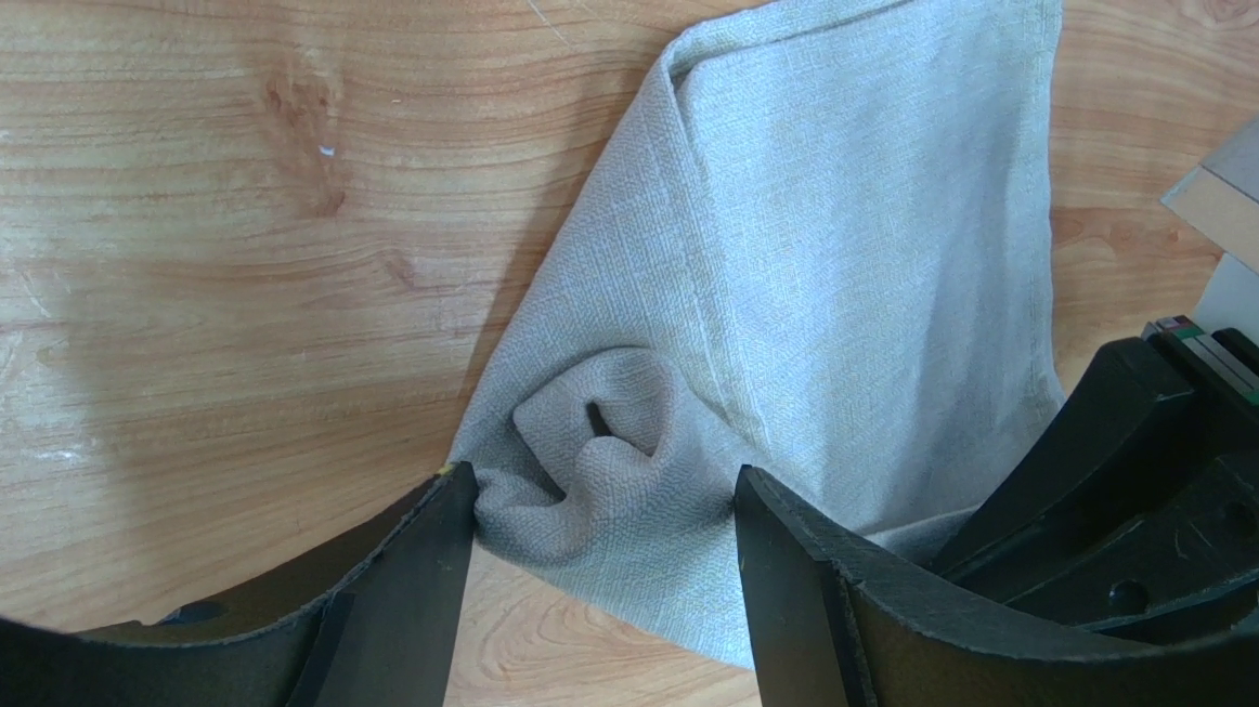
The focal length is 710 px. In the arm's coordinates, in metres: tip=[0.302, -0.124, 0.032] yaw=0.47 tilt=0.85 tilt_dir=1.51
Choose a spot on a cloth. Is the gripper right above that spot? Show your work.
Cloth: at (783, 317)
Spot straight below the gripper: (604, 485)
Error right in the picture ≈ 0.070 m
Error up in the picture ≈ 0.033 m
Picture right, in the arm's axes = (cos(yaw), sin(yaw)) = (cos(0.47), sin(0.47)) = (0.892, 0.453)
Picture up, in the arm's axes = (-sin(yaw), cos(yaw)) = (-0.453, 0.892)
Move = error right · picture right + error up · picture up = 0.070 · (0.892, 0.453) + 0.033 · (-0.453, 0.892) = (0.047, 0.061) m
Goal = tip + move = (0.302, -0.124) + (0.047, 0.061) = (0.349, -0.063) m
Length of the move = √(0.047² + 0.061²) = 0.077 m
Lined up (within 0.02 m)? 0.077 ≥ 0.02, so no
